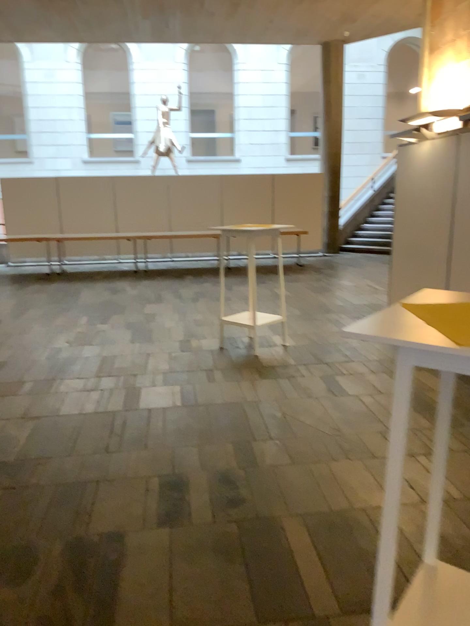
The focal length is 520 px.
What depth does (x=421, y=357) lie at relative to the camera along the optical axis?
1037 millimetres

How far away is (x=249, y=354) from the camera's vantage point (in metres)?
4.81

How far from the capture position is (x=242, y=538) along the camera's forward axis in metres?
2.30

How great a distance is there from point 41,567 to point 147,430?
1267 millimetres

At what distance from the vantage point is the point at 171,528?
2369 millimetres

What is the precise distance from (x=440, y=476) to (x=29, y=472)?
2.22m

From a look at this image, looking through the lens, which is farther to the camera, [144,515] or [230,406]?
[230,406]

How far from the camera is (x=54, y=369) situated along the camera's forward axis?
4551 mm

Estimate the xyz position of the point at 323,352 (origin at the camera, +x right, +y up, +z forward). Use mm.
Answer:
(817, -384, 4895)

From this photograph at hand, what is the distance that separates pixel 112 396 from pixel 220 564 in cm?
204

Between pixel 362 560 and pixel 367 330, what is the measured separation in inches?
56.0

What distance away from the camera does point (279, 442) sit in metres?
3.16

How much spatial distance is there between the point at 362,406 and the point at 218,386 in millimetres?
1121

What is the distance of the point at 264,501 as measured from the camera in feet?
8.42

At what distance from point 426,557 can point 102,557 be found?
1.30 metres

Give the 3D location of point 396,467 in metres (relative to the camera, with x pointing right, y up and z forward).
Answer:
(0.37, -0.36, 1.22)

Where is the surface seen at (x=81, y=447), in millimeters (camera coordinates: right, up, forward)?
(-932, -820, 3137)

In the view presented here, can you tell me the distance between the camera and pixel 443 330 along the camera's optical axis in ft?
3.78

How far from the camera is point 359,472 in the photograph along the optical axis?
281 centimetres
